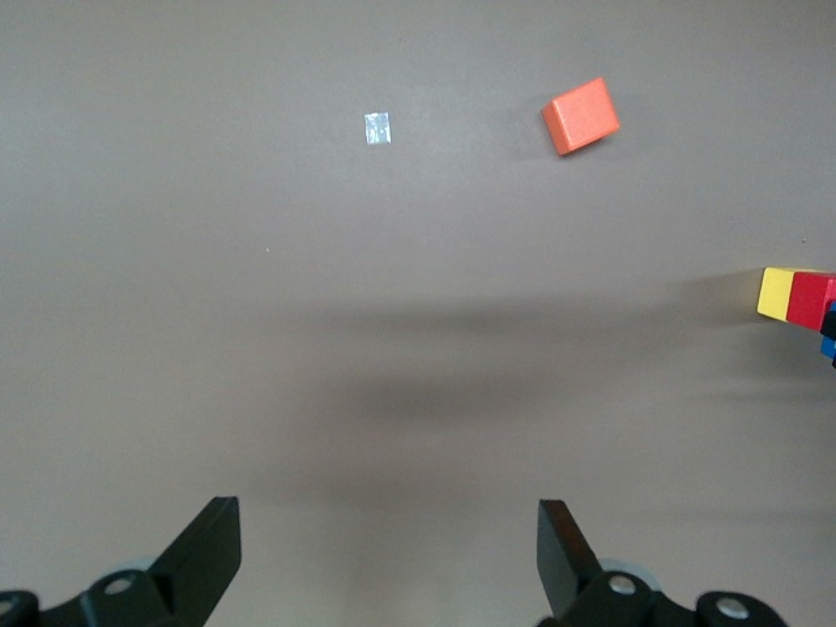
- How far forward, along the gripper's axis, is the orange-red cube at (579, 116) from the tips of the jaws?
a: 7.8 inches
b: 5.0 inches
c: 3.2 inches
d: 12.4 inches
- d
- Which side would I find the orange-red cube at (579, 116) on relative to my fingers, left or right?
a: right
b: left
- a
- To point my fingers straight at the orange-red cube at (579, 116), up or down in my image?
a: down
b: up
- b
